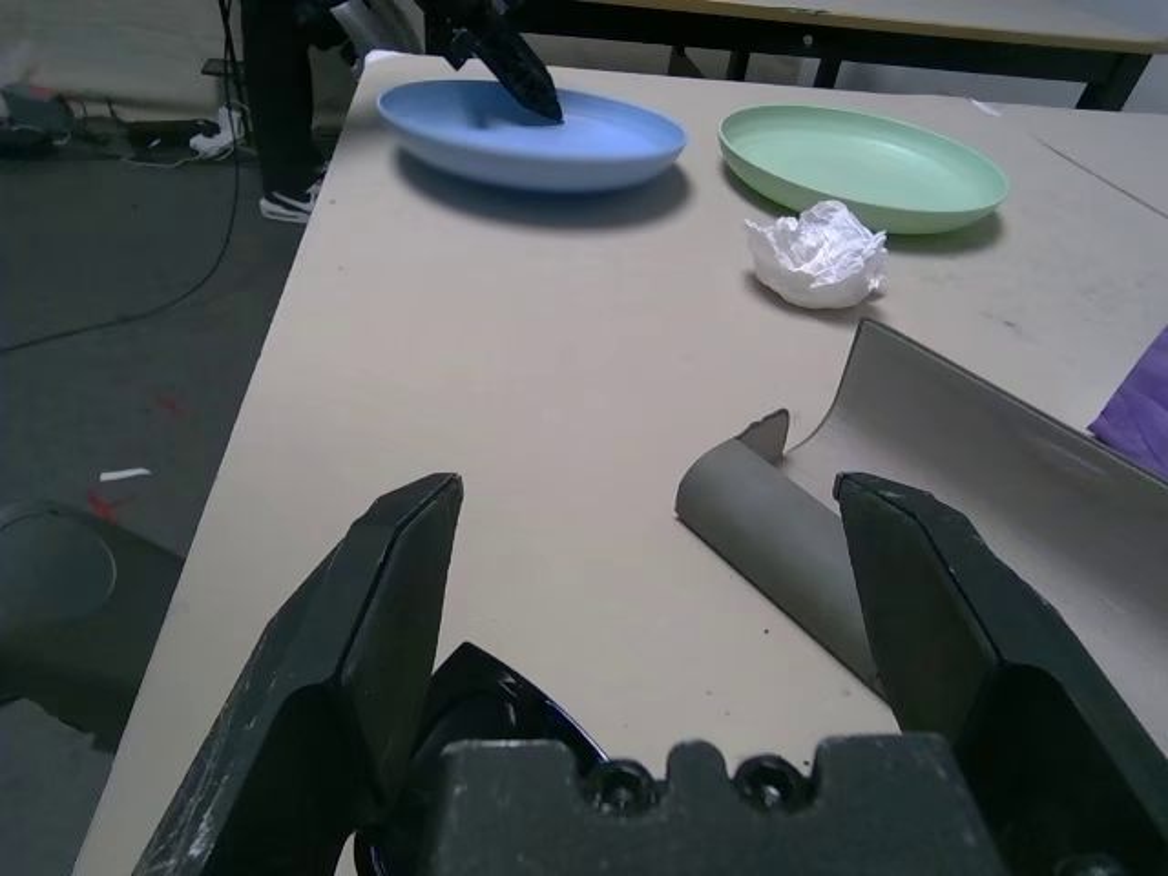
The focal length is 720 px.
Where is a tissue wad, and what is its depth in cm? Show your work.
Position in the image: (822, 260)
Edge pixels: (758, 274), (883, 241)
Size in the image = √((883 - 758)² + (274 - 241)²) = 129 px
Physical size ≈ 5.9 cm
Distance = focal length × physical size / size in the image = 720 × 5.9 / 129 = 32.9 cm
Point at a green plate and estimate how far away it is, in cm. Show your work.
Position in the image: (909, 181)
Edge pixels: (719, 133), (998, 203)
Size in the image = √((998 - 719)² + (203 - 133)²) = 288 px
Physical size ≈ 19.3 cm
Distance = focal length × physical size / size in the image = 720 × 19.3 / 288 = 48.2 cm
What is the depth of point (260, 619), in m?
0.194
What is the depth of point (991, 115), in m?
0.707
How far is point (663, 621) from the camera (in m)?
0.210
